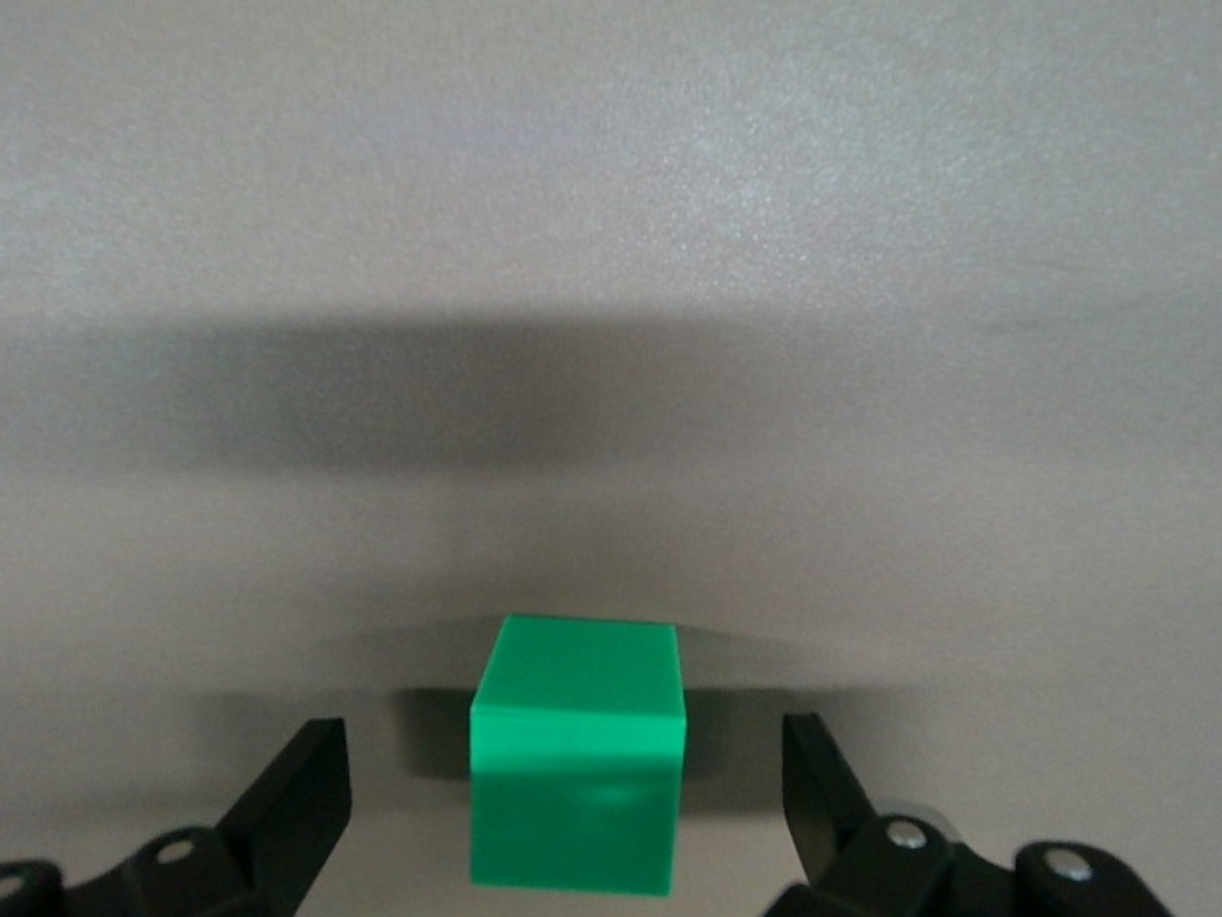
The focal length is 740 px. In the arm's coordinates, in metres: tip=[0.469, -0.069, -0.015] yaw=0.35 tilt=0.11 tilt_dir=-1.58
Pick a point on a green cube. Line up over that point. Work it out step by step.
Green cube: at (579, 717)
Where the gripper would land: (566, 730)
Offset right in the image ≈ 0.007 m
Offset up in the image ≈ 0.027 m
Image right, in the arm's axes = (cos(yaw), sin(yaw)) = (cos(0.35), sin(0.35)) = (0.939, 0.343)
Image up, in the arm's axes = (-sin(yaw), cos(yaw)) = (-0.343, 0.939)
Move = offset right · image right + offset up · image up = 0.007 · (0.939, 0.343) + 0.027 · (-0.343, 0.939) = (-0.003, 0.028) m
Goal = tip + move = (0.469, -0.069) + (-0.003, 0.028) = (0.466, -0.041) m
Length of the move = √((-0.003)² + 0.028²) = 0.028 m
Lined up before the move (within 0.02 m)? 0.028 ≥ 0.02, so no
